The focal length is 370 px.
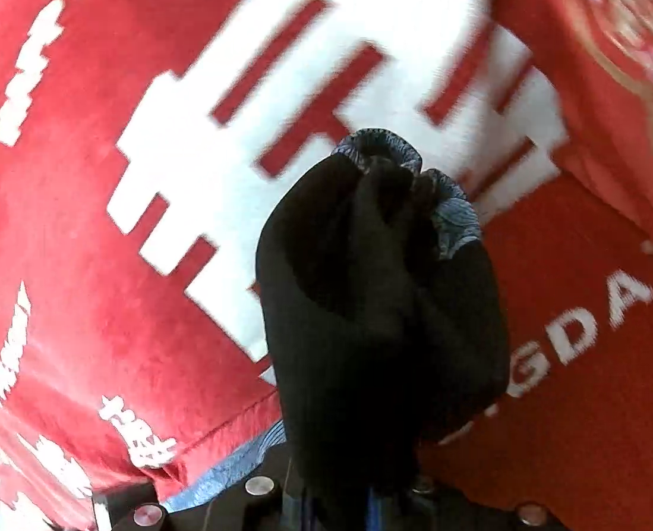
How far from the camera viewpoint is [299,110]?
0.23 m

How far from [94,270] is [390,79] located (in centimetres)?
30.4

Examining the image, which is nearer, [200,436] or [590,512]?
[590,512]

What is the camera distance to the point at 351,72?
216 millimetres

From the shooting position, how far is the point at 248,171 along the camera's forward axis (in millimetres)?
252

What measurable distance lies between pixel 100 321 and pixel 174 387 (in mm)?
108

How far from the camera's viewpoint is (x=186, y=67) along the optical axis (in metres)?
0.23

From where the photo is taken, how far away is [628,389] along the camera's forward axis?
0.435ft

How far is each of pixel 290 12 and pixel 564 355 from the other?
0.901 ft

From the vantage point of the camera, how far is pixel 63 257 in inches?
12.16

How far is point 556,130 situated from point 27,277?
0.56 metres

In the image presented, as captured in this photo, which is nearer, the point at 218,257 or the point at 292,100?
the point at 292,100

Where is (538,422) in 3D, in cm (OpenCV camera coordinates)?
(11.8, 8.3, 16.4)

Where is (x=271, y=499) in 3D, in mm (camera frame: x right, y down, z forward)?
(-13, 53, 71)

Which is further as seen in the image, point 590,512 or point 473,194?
point 473,194

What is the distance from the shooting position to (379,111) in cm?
22.3

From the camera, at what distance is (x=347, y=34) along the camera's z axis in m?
0.21

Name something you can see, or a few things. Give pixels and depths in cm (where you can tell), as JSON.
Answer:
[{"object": "pants", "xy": [375, 304]}, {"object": "blanket", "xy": [78, 185], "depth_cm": 27.4}]
